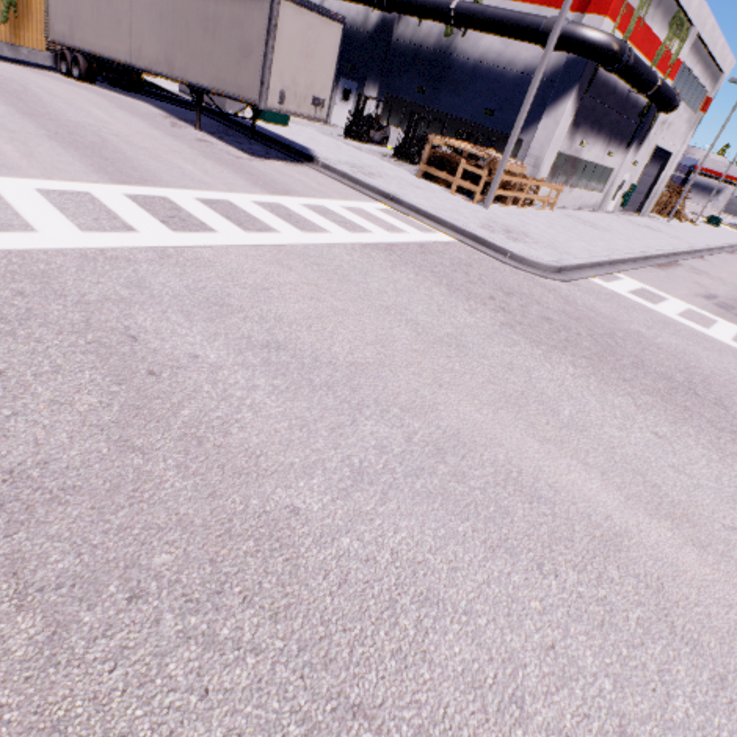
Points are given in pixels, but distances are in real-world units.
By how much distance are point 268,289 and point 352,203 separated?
7537mm

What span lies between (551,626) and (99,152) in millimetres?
12183

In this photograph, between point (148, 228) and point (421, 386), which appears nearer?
point (421, 386)

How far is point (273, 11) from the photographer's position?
13176 millimetres

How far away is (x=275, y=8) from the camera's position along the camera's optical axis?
518 inches

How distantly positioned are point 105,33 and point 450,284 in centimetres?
1807

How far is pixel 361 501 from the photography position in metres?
4.16

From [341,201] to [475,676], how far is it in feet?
41.0

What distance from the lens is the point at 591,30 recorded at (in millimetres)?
20222

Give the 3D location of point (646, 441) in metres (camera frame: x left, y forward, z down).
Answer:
(-3.66, 6.64, 0.97)

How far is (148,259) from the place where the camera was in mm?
6995

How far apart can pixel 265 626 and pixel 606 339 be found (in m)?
8.98

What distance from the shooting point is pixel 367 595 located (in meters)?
3.41

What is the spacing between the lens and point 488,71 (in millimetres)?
24287

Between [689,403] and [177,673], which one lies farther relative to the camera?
[689,403]

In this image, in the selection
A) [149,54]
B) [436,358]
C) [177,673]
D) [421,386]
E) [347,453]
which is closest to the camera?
[177,673]

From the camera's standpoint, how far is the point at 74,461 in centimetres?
365

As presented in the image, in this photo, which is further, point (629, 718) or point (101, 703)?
point (629, 718)

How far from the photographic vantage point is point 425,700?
9.57ft

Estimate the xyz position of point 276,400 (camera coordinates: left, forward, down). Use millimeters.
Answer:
(922, 5024, 329)

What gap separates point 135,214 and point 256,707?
7.95 metres

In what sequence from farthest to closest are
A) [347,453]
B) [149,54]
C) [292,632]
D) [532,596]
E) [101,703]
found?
[149,54] > [347,453] > [532,596] > [292,632] > [101,703]

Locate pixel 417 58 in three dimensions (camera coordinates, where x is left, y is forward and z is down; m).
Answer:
(-2.58, 26.57, -16.21)
